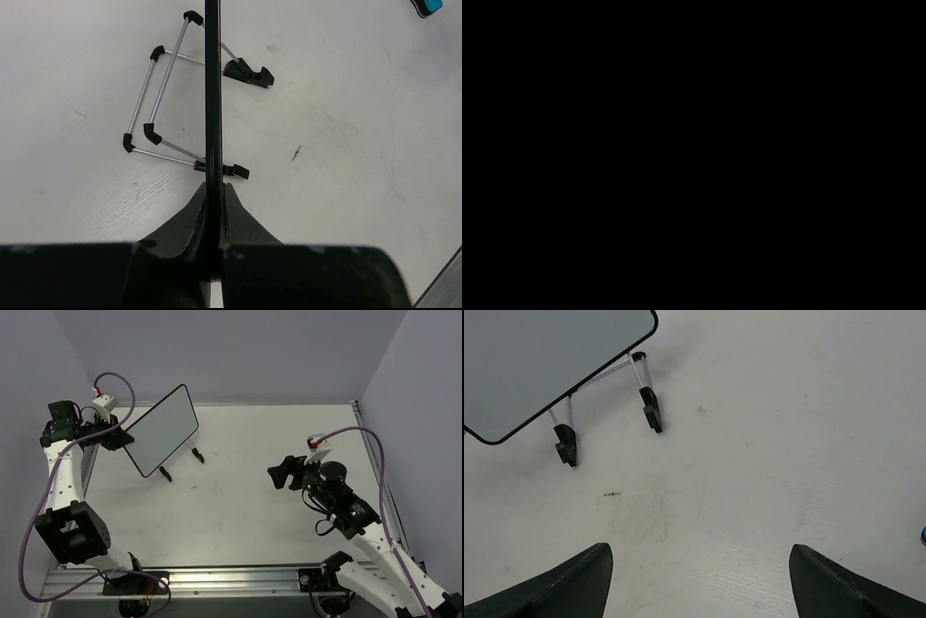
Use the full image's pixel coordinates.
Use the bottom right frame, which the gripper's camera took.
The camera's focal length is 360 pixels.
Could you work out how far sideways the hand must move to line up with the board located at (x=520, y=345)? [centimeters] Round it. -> left by 22 cm
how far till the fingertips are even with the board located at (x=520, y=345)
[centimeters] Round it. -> 35 cm
